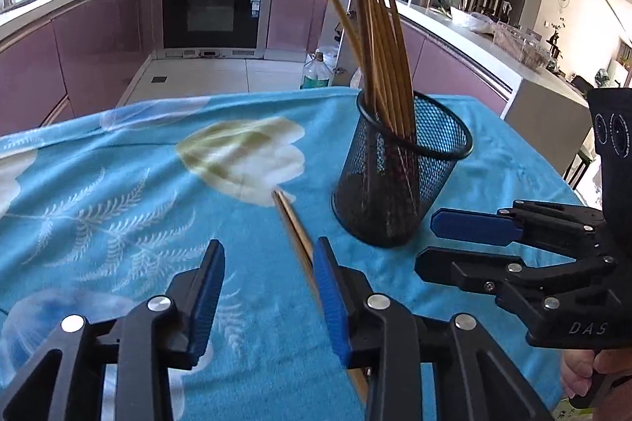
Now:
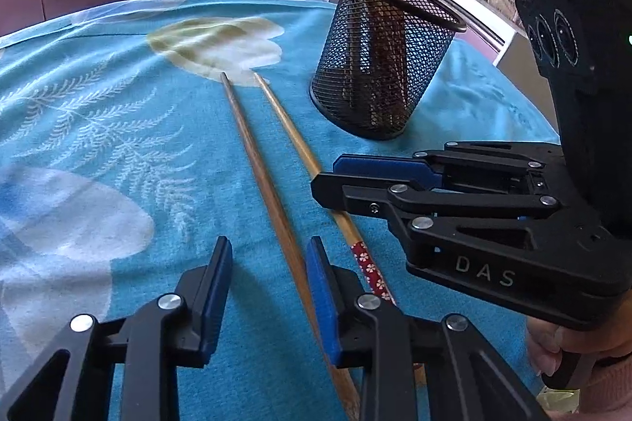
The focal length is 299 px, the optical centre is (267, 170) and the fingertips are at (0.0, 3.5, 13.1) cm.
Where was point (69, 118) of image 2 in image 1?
[120, 244]
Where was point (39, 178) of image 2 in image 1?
[103, 302]
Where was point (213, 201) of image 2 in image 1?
[258, 323]
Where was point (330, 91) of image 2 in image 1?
[350, 204]
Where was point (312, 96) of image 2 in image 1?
[334, 209]
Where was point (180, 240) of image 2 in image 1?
[234, 357]
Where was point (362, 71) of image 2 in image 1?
[380, 183]
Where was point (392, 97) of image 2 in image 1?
[405, 210]
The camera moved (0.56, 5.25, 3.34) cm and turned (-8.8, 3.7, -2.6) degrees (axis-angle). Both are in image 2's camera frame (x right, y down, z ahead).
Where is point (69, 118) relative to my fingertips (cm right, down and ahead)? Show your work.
Same point in image 1: (120, 244)
Lens distortion: too large to triangulate
Depth ≈ 15.9 cm
Right of the camera ≈ -12.7 cm
Down from the camera ≈ -3.4 cm
From the fingertips = (right, down, depth) − fingertips = (-12.7, -3.4, 15.9) − (0.0, 3.5, 13.1) = (-12.7, -6.9, 2.8) cm
If I closed now, would that point be between the fingertips? no
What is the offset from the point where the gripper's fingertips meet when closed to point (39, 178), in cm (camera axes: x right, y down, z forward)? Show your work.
Same point in image 1: (103, 302)
Lens distortion: too large to triangulate
Depth ≈ 13.0 cm
Right of the camera ≈ -12.7 cm
Down from the camera ≈ 0.4 cm
From the fingertips = (right, down, depth) − fingertips = (-12.7, 0.4, 13.0) − (0.0, 3.5, 13.1) = (-12.7, -3.1, -0.1) cm
If I closed now, would that point be between the fingertips? no
